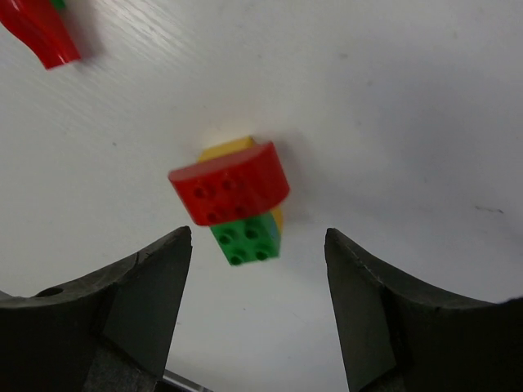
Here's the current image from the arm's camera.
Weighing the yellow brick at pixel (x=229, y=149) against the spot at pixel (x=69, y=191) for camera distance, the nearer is the yellow brick at pixel (x=229, y=149).
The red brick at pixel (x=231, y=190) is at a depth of 165 mm.
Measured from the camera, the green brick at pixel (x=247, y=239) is 178 mm away.
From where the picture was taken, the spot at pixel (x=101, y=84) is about 181 mm away.
